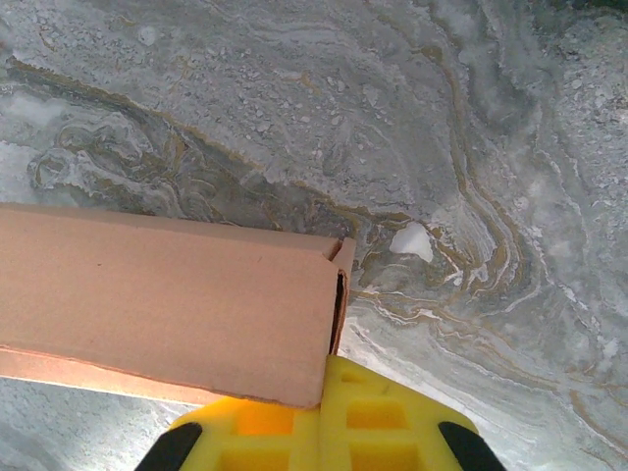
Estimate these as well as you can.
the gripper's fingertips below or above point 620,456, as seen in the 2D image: above
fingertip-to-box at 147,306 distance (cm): 4.4
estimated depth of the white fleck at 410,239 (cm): 19.1
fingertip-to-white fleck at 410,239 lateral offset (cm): 4.7 to the right
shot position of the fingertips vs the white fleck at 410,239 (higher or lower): lower
